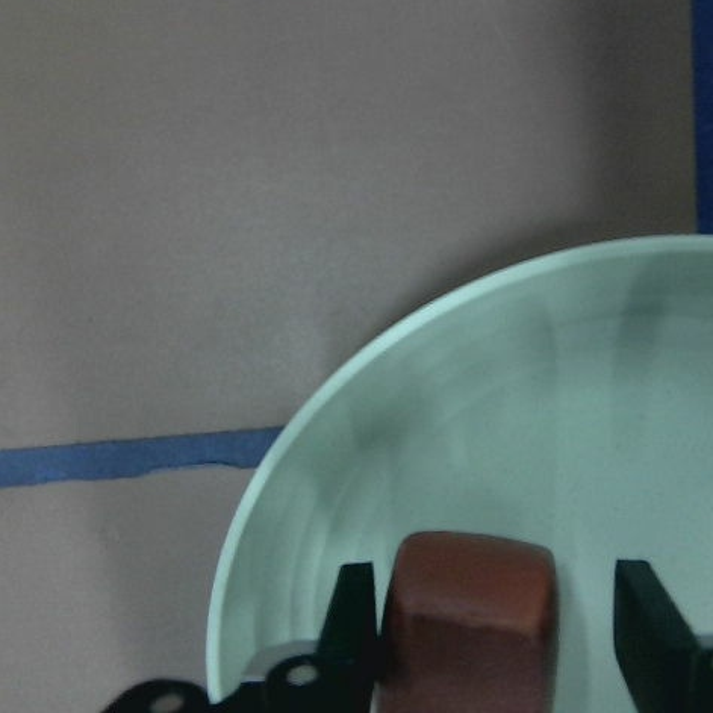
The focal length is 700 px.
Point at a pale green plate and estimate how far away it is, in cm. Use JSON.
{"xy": [706, 382], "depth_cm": 15.8}
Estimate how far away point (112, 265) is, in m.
0.17
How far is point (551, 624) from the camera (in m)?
0.14
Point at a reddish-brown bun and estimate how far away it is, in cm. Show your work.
Position in the image: (473, 615)
Endpoints: (383, 620), (557, 628)
Apparent span = √((557 - 383)² + (628 - 620)²) = 174 px
Real span ≈ 3.3 cm
Depth = focal length × real span / apparent span = 700 × 3.3 / 174 = 13.3 cm
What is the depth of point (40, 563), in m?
0.18
